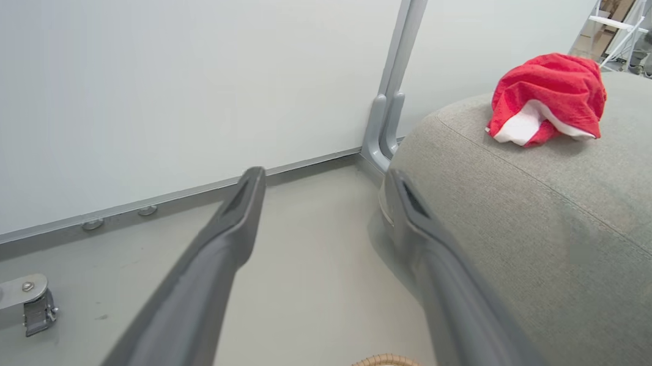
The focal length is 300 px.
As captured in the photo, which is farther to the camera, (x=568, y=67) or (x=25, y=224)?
(x=25, y=224)

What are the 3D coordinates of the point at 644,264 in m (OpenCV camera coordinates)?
(0.336, 0.087, 0.310)

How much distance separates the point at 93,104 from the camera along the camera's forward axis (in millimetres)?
422

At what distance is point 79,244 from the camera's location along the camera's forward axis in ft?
1.838

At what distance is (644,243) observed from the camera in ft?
1.035

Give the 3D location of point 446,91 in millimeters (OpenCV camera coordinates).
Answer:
(370, -281, 905)

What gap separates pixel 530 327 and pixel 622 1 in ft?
11.451

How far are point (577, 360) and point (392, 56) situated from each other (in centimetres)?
63.9

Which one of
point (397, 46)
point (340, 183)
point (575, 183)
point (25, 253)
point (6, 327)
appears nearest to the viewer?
point (575, 183)

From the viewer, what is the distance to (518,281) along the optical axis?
1.310 feet

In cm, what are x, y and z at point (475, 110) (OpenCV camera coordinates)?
(24.6, -12.0, 48.7)

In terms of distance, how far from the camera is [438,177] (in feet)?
1.533

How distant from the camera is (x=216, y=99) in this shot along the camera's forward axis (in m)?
0.526

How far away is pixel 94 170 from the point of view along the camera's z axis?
1.586ft

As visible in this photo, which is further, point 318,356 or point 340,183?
point 340,183

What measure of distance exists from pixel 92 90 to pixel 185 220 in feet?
1.071

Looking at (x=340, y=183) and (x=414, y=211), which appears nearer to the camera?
(x=414, y=211)

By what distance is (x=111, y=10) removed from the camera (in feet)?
1.192

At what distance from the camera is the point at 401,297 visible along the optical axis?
595 mm

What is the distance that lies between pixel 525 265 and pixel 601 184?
0.135 metres

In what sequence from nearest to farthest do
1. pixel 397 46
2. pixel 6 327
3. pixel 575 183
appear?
1. pixel 575 183
2. pixel 6 327
3. pixel 397 46

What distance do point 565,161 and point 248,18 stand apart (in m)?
0.512

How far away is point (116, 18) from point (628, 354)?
2.432 ft
